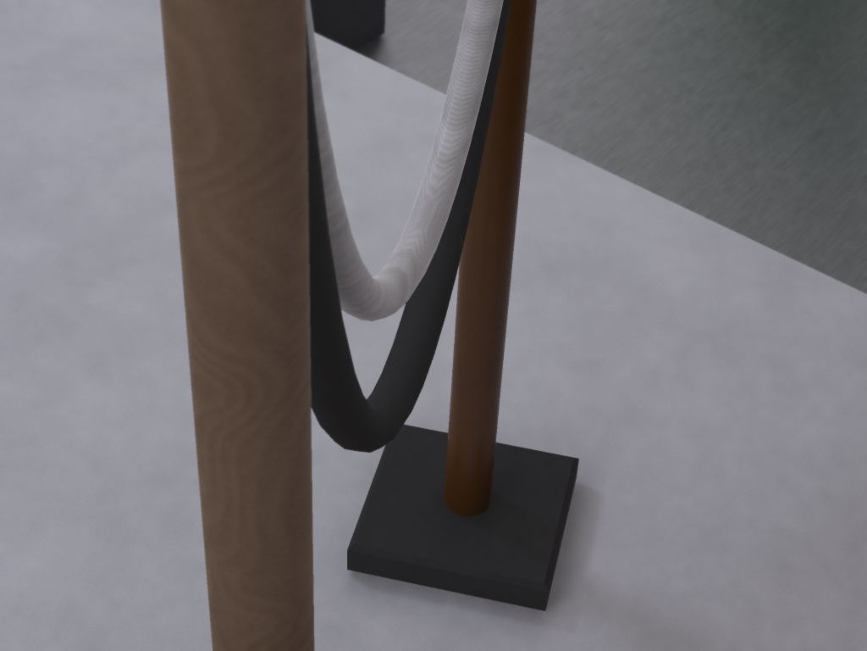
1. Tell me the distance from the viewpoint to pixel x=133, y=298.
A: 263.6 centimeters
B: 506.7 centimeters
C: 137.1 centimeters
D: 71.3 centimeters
D
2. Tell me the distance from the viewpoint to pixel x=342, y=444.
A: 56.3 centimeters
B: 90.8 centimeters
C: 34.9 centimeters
C
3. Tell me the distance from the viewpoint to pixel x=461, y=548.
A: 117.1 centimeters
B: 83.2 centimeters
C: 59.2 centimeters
C
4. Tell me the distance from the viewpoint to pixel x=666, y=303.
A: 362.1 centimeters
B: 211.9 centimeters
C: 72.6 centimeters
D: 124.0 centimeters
C
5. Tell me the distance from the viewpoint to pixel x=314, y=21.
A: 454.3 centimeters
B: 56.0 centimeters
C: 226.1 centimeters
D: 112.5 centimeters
C
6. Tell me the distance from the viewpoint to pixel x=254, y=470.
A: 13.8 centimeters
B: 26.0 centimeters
B
